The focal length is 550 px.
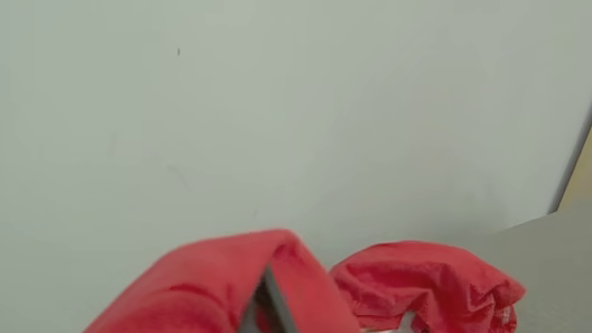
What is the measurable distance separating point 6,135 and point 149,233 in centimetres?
24.8

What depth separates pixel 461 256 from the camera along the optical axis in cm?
61.1

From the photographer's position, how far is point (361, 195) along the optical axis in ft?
3.512

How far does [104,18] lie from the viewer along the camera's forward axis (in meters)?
0.608

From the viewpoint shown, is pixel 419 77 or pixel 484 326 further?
pixel 419 77

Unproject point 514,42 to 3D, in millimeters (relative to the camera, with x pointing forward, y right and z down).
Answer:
(1275, 461, -262)

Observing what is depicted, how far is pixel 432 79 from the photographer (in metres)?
1.103

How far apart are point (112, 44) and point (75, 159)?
142 mm

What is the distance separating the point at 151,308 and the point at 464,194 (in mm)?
1351

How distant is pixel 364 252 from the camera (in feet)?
2.050

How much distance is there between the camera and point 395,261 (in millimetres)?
606

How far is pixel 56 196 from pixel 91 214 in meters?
0.056

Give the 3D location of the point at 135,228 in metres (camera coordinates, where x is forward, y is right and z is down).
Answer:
(0.721, -0.220, 0.084)

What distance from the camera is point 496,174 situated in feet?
4.750

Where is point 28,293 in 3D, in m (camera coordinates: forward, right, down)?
(0.633, -0.335, 0.158)

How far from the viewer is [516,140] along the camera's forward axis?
1461mm

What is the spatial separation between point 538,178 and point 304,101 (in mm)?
1031

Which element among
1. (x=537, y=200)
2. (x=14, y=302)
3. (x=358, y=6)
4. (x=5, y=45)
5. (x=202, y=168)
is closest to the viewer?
(x=5, y=45)

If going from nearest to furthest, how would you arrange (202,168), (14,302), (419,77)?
(14,302)
(202,168)
(419,77)

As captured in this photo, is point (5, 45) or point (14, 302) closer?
point (5, 45)

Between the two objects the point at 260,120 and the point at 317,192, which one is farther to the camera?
the point at 317,192

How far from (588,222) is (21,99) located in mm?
921

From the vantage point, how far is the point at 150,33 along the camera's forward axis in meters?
0.654
